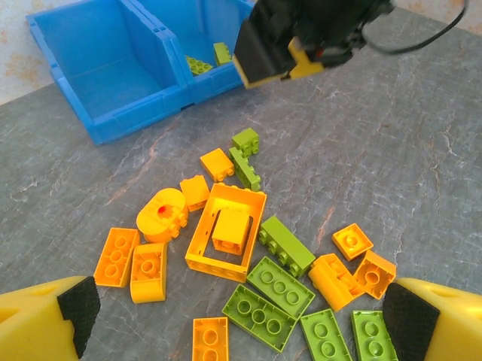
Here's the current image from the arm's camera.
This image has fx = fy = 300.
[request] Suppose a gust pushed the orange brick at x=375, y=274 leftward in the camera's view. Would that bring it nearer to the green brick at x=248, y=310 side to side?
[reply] yes
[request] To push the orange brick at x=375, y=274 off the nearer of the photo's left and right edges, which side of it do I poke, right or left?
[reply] left
